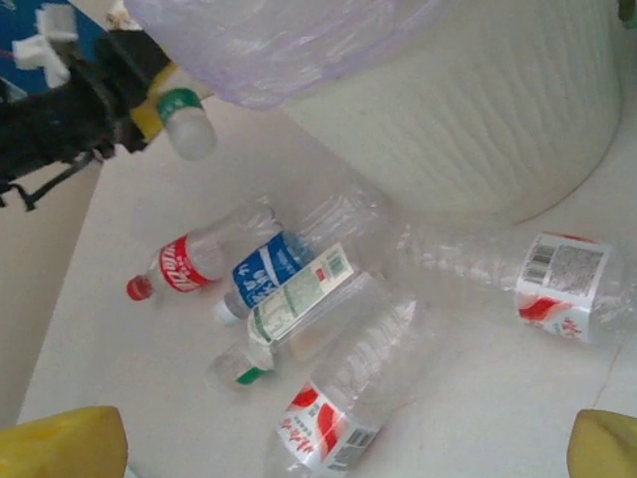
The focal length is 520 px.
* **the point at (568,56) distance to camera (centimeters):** 28.9
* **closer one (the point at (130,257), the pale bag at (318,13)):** pale bag at (318,13)
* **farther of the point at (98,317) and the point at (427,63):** point at (98,317)
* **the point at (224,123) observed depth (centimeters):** 76.4
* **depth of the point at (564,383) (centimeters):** 34.6
